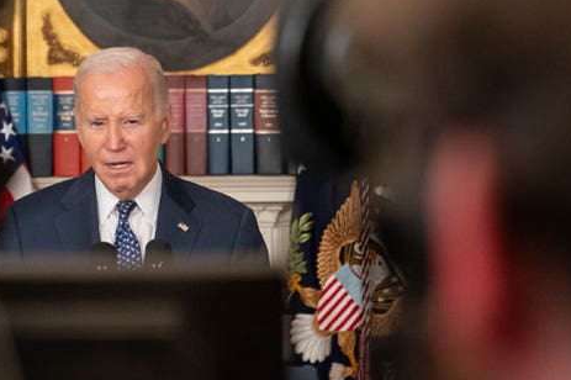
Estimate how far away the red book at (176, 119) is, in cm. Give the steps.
Endpoints: (175, 75), (175, 175)
True size ≈ 35.9 cm
Apparent size = 175 − 75 = 100 px
Focal length ≈ 1670 px
Depth = focal length × true size / apparent size = 1670 × 35.9 / 100 = 599.5 cm
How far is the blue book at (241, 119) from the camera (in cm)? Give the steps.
Endpoints: (241, 75), (242, 175)
True size ≈ 35.8 cm
Apparent size = √((242 − 241)² + (175 − 75)²) = 100 px
Depth = focal length × true size / apparent size = 1670 × 35.8 / 100 = 597.9 cm
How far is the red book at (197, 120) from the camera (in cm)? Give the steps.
Endpoints: (196, 76), (196, 176)
True size ≈ 35.8 cm
Apparent size = 176 − 76 = 100 px
Depth = focal length × true size / apparent size = 1670 × 35.8 / 100 = 597.9 cm
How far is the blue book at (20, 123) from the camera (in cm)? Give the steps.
Endpoints: (13, 77), (28, 163)
True size ≈ 30.9 cm
Apparent size = √((28 − 13)² + (163 − 77)²) = 87 px
Depth = focal length × true size / apparent size = 1670 × 30.9 / 87 = 593.1 cm
